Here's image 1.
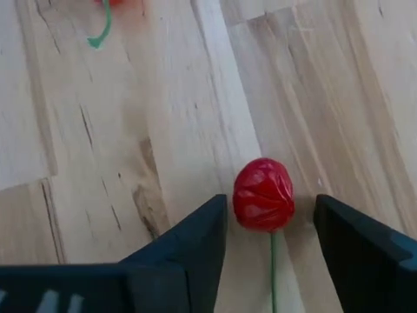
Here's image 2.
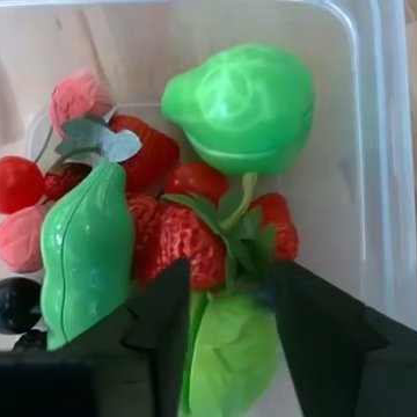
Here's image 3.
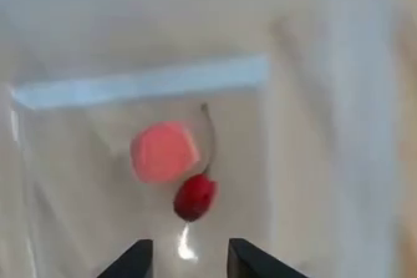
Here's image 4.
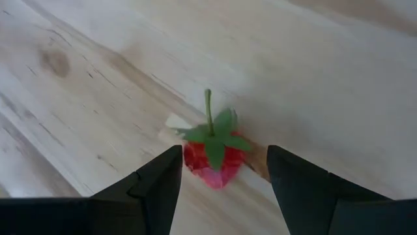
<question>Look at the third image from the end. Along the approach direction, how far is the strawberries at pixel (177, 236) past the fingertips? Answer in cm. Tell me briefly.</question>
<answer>1.8 centimeters.</answer>
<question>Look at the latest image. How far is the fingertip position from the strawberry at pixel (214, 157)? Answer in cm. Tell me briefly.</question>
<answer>Approximately 1.0 centimeters.</answer>
